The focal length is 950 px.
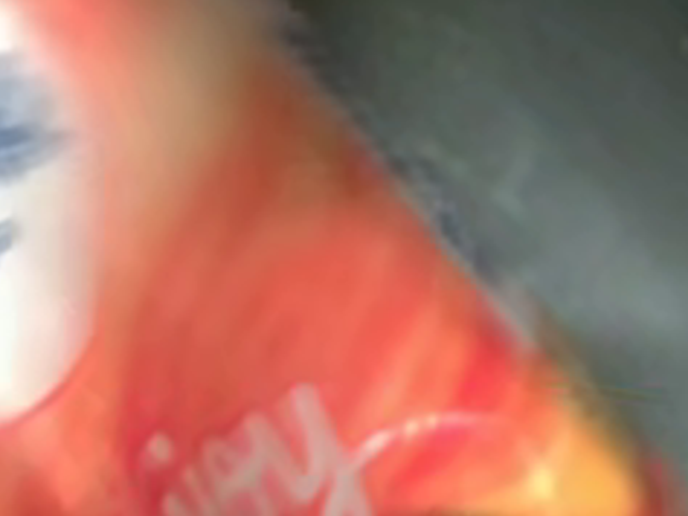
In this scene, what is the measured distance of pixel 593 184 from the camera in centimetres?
9.2

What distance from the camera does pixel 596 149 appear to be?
0.09 metres

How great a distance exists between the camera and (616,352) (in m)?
0.09

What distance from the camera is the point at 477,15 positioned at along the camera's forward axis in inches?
3.67

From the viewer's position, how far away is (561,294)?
0.09 meters

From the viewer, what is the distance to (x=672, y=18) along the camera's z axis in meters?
0.09

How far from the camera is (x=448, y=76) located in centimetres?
9.3

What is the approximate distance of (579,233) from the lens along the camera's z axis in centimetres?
9.3

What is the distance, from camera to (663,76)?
0.301 ft
